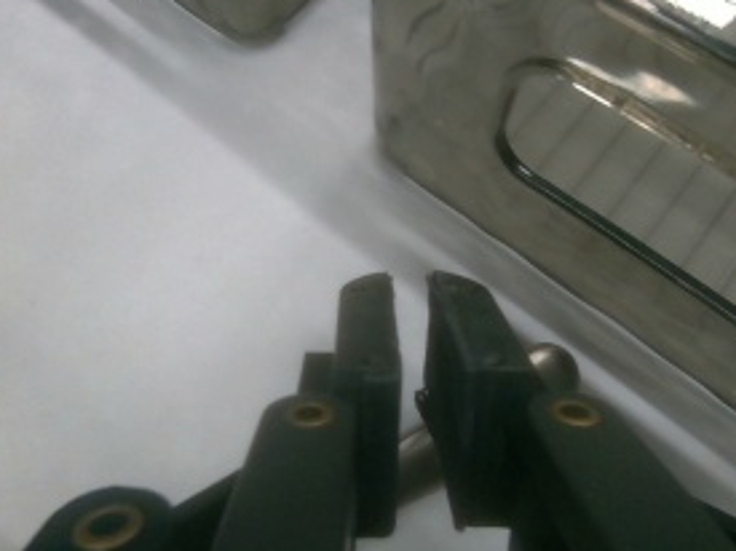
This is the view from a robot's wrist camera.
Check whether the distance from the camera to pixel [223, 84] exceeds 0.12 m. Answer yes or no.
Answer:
yes
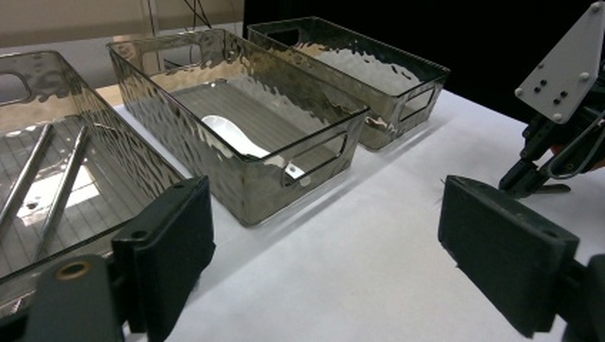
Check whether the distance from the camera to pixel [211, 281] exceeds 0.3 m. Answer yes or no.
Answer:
no
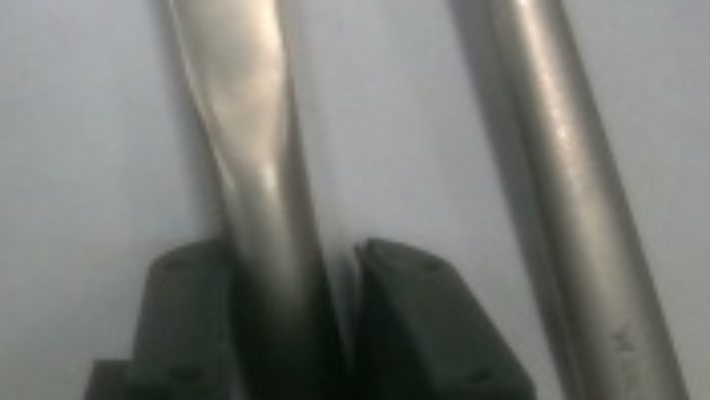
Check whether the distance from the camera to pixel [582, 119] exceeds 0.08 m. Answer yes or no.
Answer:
yes
